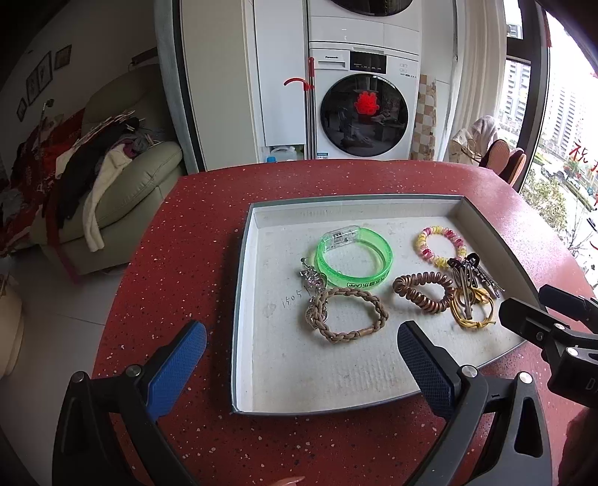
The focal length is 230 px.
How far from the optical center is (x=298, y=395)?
14.3 cm

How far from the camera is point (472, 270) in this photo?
7.60 inches

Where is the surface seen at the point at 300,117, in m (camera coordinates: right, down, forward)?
(-0.006, -0.758, 1.101)

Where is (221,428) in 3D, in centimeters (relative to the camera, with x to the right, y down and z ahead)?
(-5.9, 12.6, 12.6)

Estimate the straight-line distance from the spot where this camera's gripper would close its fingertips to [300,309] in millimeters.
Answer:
64

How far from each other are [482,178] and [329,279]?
0.47m

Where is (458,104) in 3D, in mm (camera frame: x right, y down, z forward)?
(859, -829, 838)

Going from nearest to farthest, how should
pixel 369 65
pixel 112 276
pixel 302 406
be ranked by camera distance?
1. pixel 302 406
2. pixel 369 65
3. pixel 112 276

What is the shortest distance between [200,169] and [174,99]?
0.38 metres

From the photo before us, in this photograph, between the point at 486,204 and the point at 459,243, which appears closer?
the point at 459,243

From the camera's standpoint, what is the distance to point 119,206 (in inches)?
25.61

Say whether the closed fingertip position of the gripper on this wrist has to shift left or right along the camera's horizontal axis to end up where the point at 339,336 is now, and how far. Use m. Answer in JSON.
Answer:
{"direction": "right", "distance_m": 0.028}

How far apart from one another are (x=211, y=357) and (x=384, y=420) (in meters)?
0.14

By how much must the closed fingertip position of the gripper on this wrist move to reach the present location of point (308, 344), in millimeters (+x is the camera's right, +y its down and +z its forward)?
(6, 35, 40)

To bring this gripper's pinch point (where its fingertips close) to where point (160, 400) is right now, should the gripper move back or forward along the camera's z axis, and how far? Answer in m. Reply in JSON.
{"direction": "back", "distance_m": 0.072}

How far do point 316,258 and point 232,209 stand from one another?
0.16 m

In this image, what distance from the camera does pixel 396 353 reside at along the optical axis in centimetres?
16.0

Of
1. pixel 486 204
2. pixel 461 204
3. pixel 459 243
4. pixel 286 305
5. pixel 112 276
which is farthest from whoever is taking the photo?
pixel 112 276

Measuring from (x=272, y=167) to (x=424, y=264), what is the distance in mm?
314

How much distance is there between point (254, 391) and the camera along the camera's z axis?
146 mm

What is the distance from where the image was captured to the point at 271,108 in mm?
1055

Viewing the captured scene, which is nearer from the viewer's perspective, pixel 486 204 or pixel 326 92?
pixel 486 204

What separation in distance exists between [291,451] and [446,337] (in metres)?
0.15

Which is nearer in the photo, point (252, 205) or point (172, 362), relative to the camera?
point (172, 362)

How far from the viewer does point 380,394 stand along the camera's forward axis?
139 mm

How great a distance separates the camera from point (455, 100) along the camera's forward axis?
1015mm

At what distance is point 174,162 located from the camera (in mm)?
821
